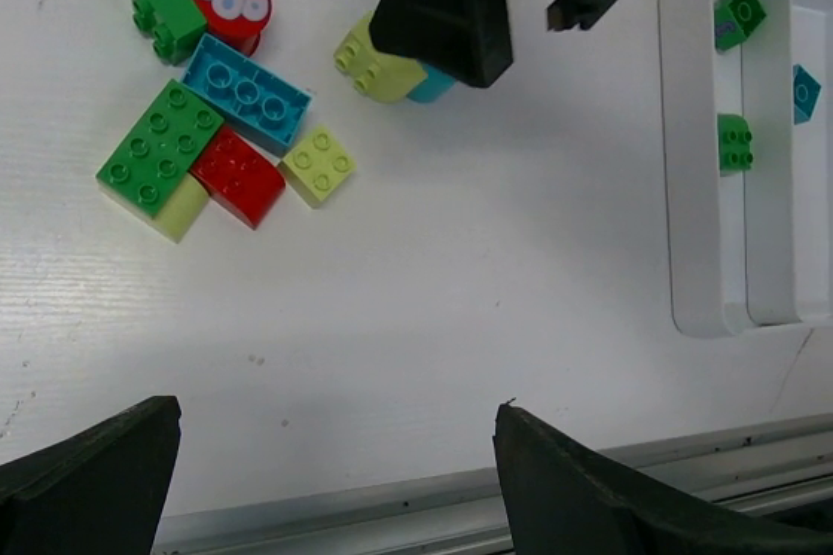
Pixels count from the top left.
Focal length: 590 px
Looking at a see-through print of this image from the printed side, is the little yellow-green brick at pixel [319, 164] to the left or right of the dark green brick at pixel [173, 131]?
right

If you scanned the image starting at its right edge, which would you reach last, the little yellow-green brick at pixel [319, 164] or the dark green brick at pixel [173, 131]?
the dark green brick

